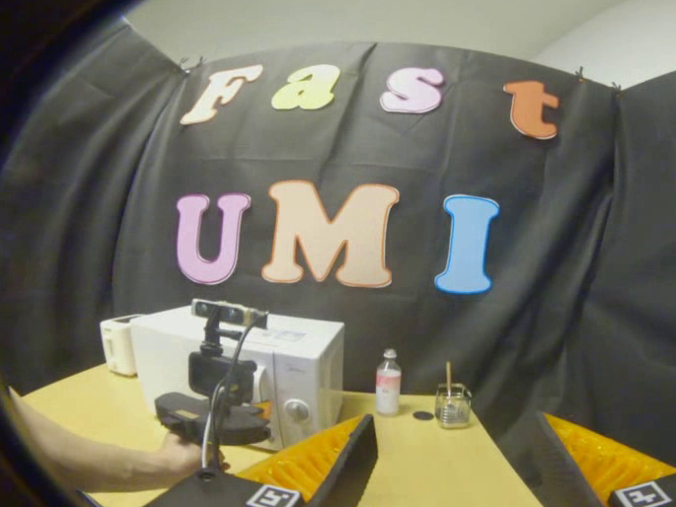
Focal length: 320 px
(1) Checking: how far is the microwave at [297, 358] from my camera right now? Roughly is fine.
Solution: 20 inches.
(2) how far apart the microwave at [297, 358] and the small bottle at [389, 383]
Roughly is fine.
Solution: 13 inches.
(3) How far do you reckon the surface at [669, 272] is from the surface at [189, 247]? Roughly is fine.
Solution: 52 inches.
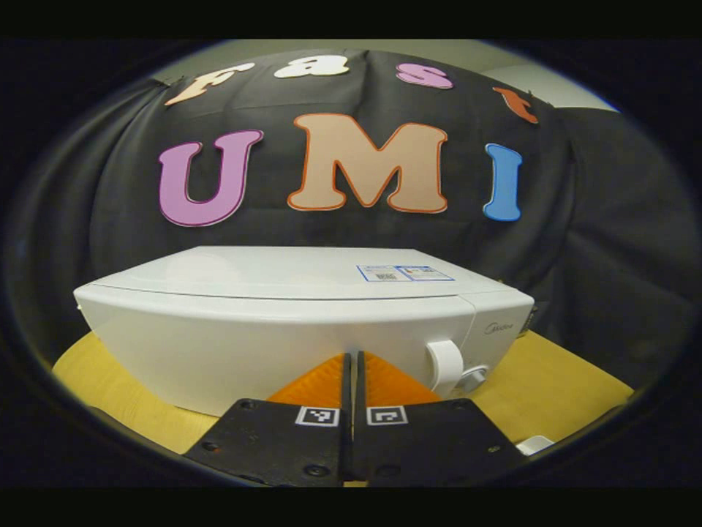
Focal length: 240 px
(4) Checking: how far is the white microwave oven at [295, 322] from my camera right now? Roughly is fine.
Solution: 5 inches.
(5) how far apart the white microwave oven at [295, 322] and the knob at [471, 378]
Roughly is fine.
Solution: 7 inches.
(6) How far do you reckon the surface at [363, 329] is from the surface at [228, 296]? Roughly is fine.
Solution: 4 inches.
